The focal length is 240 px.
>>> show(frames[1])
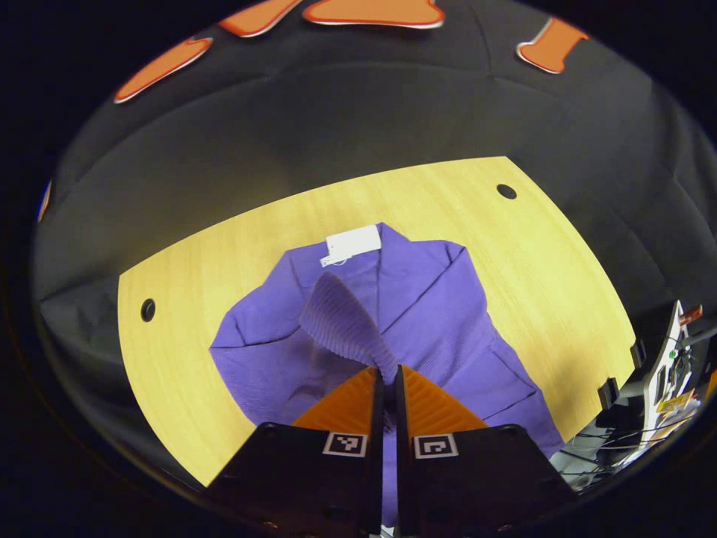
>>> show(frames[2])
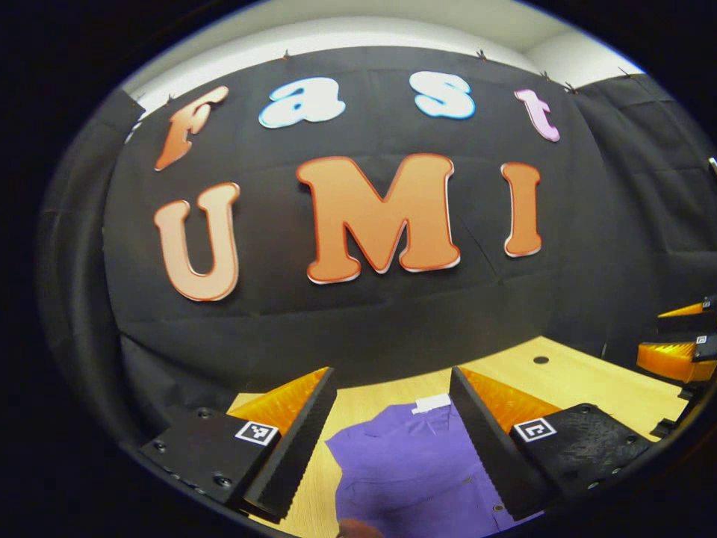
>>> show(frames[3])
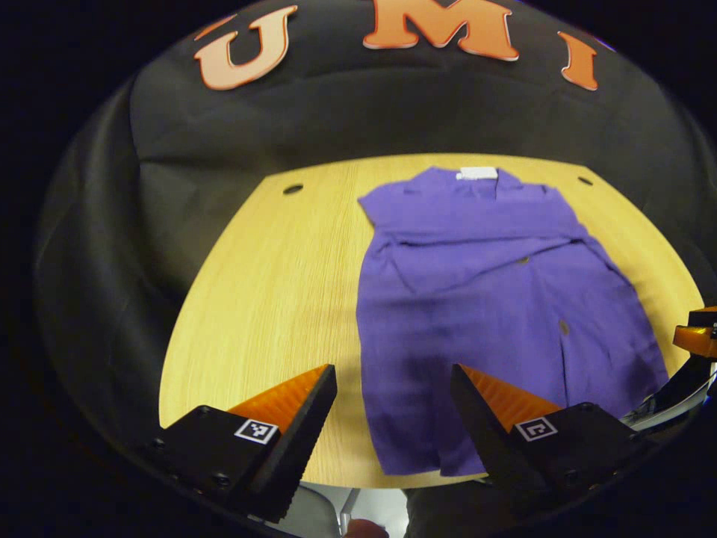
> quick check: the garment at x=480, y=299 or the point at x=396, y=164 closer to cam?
the garment at x=480, y=299
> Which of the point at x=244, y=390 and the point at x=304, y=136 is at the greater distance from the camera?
the point at x=304, y=136
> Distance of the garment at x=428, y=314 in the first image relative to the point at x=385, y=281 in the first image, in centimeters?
9.3 centimeters
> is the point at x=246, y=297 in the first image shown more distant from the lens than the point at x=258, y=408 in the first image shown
yes
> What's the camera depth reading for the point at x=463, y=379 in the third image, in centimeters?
10.8 centimeters
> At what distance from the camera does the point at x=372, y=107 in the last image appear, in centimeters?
46.6 centimeters
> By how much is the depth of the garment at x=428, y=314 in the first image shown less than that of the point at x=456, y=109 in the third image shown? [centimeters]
8.3 centimeters
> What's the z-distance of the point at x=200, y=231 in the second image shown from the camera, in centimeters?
54.0 centimeters
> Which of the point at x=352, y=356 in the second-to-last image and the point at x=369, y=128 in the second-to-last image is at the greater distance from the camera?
the point at x=352, y=356 in the second-to-last image
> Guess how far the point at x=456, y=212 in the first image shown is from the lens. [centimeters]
45.1 centimeters
